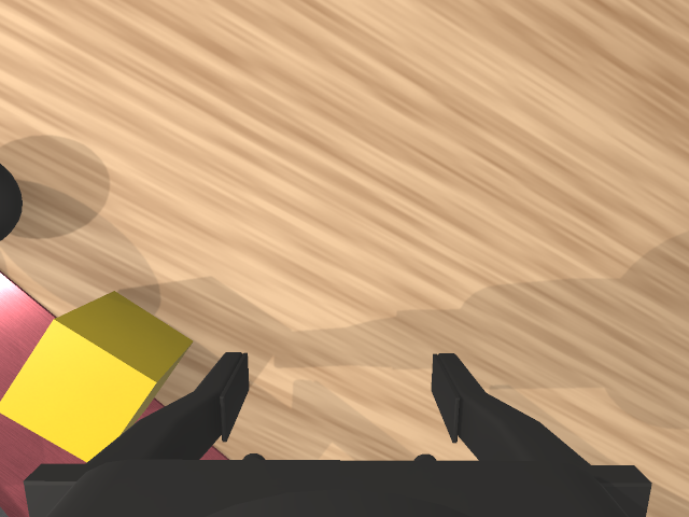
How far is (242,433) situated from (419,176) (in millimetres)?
127

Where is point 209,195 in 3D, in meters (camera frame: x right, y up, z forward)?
(-0.051, 0.024, 0.154)

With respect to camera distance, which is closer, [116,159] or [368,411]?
[116,159]

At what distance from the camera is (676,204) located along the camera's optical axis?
0.532ft

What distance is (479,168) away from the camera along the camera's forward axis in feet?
0.51

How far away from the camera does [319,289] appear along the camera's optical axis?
16.2cm

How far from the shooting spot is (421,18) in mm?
147

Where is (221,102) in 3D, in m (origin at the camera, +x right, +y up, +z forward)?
(-0.045, 0.057, 0.149)

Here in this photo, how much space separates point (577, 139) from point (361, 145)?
8.3cm

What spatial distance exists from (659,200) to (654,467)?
0.12m

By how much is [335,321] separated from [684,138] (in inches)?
6.02

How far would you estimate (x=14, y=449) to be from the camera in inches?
6.54

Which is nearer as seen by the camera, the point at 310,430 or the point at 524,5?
the point at 524,5

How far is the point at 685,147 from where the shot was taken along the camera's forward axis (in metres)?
0.16

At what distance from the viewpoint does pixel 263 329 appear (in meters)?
0.16

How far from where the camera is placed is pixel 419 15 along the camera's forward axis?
14.7cm
